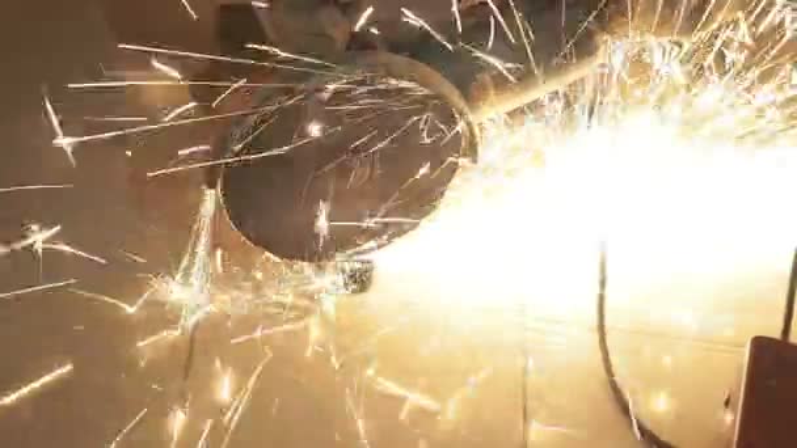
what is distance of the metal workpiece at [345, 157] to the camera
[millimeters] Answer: That's 1485 mm.
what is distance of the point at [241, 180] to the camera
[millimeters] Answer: That's 1472 mm.
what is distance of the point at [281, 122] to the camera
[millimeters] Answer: That's 1456 mm.
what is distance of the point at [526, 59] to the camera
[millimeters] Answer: That's 1470 mm.
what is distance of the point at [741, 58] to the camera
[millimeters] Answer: That's 1541 mm.
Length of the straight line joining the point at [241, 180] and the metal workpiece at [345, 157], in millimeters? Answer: That's roughly 114 mm.
